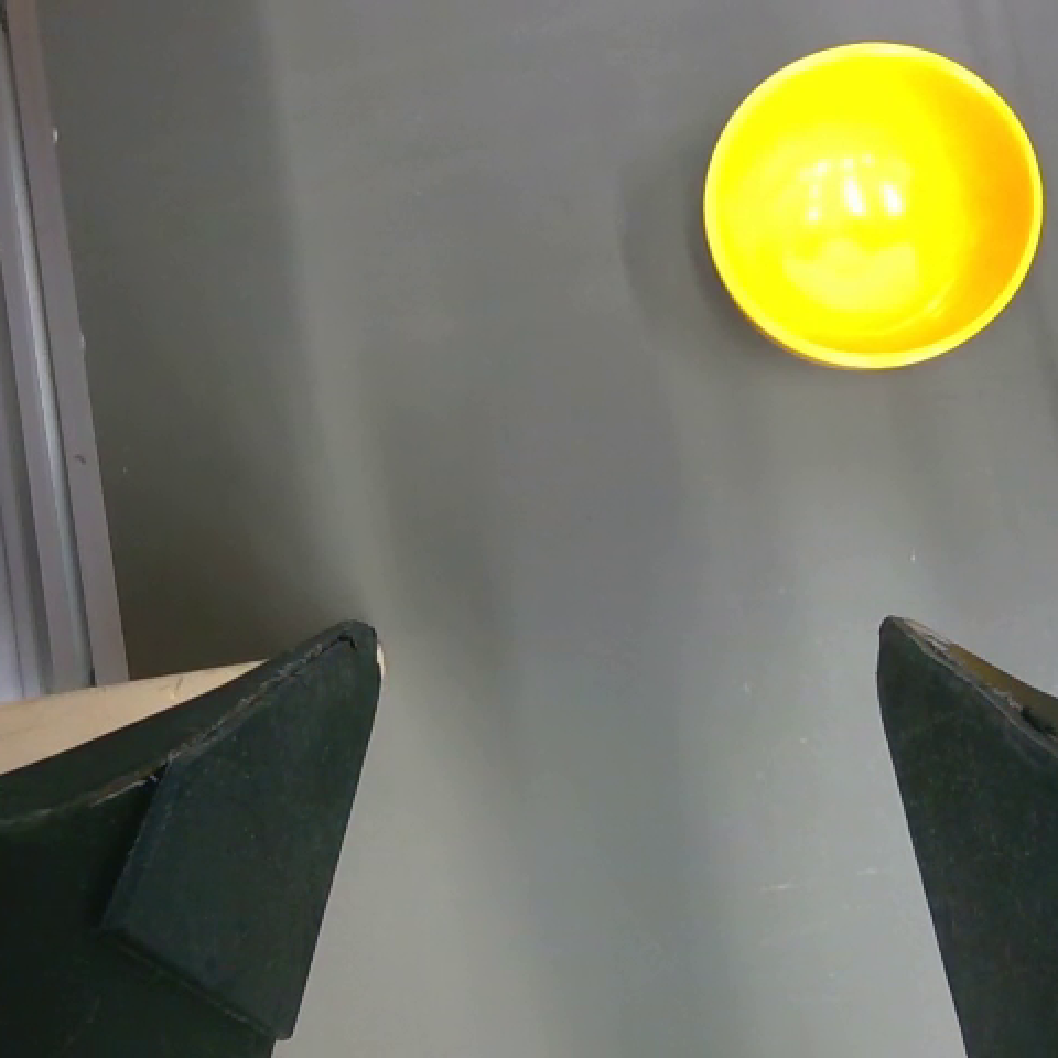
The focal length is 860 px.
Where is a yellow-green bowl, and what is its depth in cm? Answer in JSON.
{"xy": [873, 186], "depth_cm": 31.9}
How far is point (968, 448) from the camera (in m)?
0.334
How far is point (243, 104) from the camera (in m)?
0.370
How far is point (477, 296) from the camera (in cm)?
35.5
